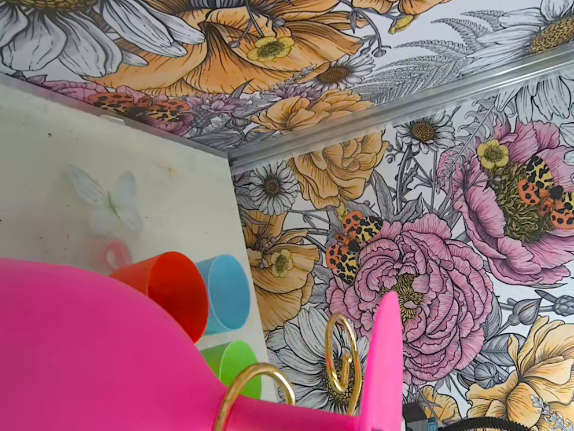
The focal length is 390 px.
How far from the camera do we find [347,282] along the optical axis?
0.86 m

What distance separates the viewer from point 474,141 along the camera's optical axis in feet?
2.51

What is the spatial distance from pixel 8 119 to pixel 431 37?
54.2 cm

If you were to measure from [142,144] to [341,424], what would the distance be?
24.33 inches

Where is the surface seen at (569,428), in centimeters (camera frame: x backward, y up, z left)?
(-67.6, -40.2, -56.7)

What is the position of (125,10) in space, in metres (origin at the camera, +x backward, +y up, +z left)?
(-0.438, 0.189, 0.154)

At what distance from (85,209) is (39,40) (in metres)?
0.17

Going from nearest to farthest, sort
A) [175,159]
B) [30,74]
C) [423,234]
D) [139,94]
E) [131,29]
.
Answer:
1. [131,29]
2. [30,74]
3. [139,94]
4. [175,159]
5. [423,234]

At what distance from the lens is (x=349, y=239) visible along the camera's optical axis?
86.4cm

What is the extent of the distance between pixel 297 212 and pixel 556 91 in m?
0.60

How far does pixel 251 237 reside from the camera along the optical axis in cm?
95.3

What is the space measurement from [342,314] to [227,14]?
23.96 inches

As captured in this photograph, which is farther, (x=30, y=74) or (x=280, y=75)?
(x=280, y=75)

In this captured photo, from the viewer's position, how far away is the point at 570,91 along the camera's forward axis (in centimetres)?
69.5

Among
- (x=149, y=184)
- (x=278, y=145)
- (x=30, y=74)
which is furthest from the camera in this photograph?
(x=278, y=145)

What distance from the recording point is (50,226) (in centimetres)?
48.8

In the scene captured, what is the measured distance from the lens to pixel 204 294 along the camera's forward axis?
417 mm

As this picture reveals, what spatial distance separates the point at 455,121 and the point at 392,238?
26.7 cm

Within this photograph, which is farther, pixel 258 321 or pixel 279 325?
pixel 279 325

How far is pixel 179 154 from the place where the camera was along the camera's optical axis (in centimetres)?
73.6

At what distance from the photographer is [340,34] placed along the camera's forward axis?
1.763 ft

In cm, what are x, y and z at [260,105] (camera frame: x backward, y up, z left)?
(-71.7, 17.8, 3.9)

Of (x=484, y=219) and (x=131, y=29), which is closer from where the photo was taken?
(x=131, y=29)
